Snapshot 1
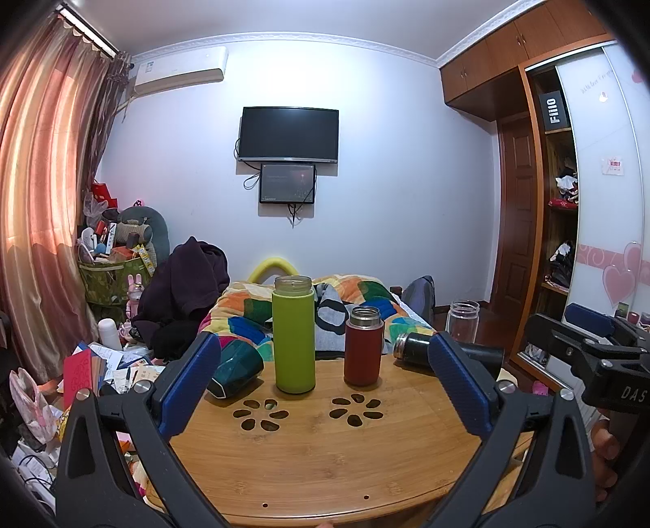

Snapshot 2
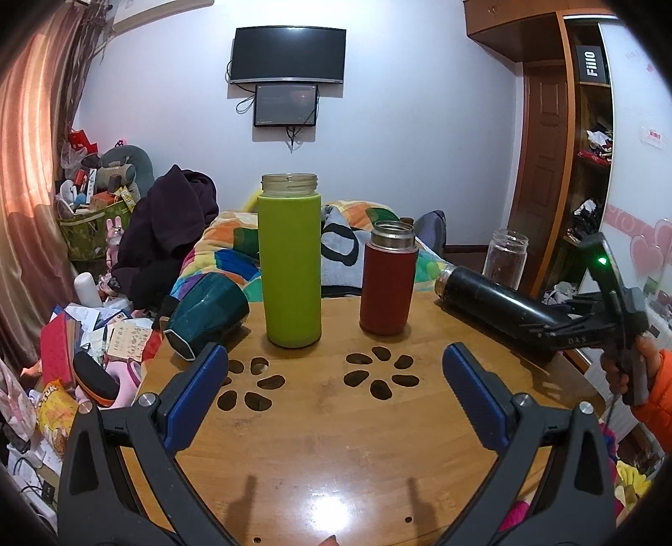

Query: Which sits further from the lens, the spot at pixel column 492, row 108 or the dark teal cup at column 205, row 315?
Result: The spot at pixel column 492, row 108
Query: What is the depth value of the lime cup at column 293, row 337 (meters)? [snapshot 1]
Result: Around 0.340 metres
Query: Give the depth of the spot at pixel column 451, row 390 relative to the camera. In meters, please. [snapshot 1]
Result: Around 0.080 metres
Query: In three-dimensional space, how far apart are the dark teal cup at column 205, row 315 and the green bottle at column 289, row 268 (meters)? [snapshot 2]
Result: Around 0.101 metres
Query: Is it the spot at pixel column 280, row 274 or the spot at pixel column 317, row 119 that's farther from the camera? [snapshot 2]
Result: The spot at pixel column 317, row 119
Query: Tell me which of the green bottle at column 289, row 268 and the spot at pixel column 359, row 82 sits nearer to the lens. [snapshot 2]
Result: The green bottle at column 289, row 268
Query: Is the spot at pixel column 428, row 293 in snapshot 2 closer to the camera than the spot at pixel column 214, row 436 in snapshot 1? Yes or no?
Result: No
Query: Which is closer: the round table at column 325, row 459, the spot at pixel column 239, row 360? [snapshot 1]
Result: The round table at column 325, row 459
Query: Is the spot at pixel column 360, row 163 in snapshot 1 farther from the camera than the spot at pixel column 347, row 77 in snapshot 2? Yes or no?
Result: Yes
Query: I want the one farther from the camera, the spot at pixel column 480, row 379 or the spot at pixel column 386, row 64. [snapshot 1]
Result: The spot at pixel column 386, row 64
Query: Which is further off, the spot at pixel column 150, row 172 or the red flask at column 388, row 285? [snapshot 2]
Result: The spot at pixel column 150, row 172
